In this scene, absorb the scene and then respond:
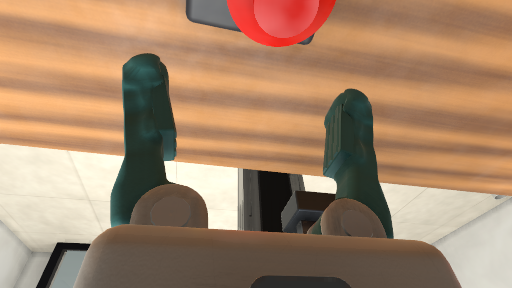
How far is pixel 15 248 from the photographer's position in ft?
7.38

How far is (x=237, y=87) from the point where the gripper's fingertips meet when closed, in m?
0.19

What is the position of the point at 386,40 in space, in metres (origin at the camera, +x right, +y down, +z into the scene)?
(0.133, -0.105, 0.270)

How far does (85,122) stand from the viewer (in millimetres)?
333

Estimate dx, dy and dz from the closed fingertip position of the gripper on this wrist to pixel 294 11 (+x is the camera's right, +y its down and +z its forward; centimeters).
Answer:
(2.3, -5.1, 2.8)

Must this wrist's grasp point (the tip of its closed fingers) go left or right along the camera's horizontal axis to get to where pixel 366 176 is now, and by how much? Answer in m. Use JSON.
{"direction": "right", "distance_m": 0.039}

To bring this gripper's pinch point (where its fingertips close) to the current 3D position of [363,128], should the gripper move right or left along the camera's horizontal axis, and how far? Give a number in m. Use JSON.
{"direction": "right", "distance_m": 0.045}

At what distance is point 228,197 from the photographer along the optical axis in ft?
6.37

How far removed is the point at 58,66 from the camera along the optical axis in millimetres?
275

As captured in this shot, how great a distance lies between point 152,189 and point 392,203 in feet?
7.79

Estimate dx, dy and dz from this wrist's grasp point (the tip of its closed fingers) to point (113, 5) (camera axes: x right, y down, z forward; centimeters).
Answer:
(-12.5, -9.9, 11.4)

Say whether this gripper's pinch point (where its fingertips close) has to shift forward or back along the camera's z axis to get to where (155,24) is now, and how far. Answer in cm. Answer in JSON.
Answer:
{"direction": "forward", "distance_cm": 12.8}

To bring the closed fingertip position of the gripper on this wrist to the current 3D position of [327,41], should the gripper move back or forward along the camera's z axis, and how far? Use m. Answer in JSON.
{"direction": "forward", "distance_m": 0.147}

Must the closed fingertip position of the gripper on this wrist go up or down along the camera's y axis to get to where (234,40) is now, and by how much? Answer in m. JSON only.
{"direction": "up", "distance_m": 0.079}

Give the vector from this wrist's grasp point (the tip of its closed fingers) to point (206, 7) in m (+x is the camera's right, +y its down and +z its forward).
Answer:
(-0.041, -0.092, 0.105)

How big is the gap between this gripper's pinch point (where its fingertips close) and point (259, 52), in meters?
0.17

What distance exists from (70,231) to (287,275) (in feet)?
9.11

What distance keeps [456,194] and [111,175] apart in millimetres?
2504

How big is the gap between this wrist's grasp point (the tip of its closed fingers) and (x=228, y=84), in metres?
0.19

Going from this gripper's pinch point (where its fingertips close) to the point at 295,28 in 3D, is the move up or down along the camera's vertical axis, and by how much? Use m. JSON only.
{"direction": "up", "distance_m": 0.044}
